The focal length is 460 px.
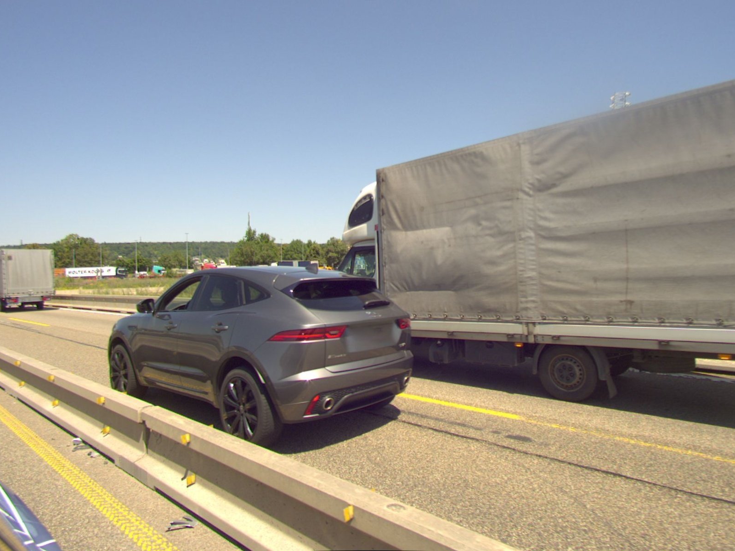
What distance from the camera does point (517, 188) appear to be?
560cm

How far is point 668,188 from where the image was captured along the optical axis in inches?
179

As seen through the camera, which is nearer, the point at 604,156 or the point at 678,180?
the point at 678,180

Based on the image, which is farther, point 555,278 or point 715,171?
point 555,278

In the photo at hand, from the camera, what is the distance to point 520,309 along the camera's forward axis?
548 cm

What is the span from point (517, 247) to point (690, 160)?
1.89 m

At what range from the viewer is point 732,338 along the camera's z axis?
4221 mm

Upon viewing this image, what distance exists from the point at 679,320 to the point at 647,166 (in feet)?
5.07

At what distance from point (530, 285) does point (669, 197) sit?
165cm

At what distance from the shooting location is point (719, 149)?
14.0 feet

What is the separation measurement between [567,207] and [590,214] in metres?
0.27

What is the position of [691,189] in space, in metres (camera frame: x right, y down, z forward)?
(3.18, -0.82, 4.44)

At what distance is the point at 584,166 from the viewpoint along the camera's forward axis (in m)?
5.06

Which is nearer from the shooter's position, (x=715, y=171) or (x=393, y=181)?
(x=715, y=171)

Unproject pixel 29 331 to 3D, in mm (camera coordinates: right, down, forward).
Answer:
(-10790, 1744, 14819)

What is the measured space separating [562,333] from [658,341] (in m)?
0.95

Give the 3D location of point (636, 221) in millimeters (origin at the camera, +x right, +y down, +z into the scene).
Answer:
(2807, -553, 4736)

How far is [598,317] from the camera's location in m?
4.97

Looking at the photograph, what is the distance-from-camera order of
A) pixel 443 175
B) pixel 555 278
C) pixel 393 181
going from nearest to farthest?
pixel 555 278, pixel 443 175, pixel 393 181

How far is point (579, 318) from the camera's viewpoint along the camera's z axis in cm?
512

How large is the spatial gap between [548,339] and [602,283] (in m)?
0.85

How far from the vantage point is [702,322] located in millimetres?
4396

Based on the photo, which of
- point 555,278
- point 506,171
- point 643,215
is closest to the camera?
point 643,215
